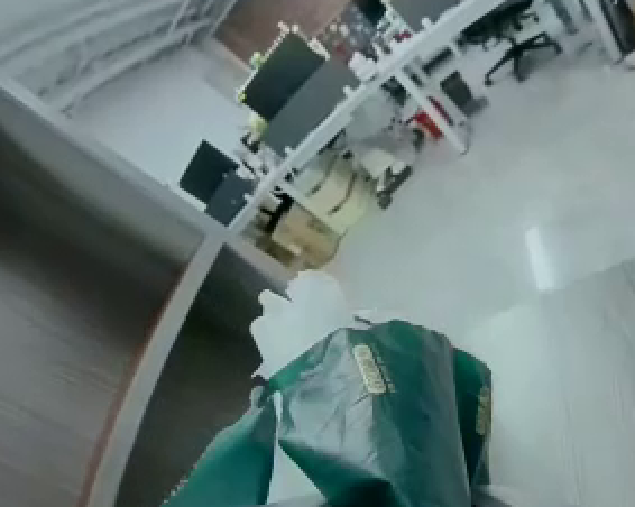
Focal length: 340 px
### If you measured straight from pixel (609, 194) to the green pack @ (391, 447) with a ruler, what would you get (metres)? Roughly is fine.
1.50 metres

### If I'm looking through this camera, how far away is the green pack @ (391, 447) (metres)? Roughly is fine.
0.08 metres

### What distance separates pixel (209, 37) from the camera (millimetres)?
4381 millimetres

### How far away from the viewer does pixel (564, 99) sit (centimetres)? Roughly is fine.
161 centimetres

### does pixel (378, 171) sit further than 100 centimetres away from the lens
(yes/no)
yes

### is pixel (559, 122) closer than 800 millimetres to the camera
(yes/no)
no

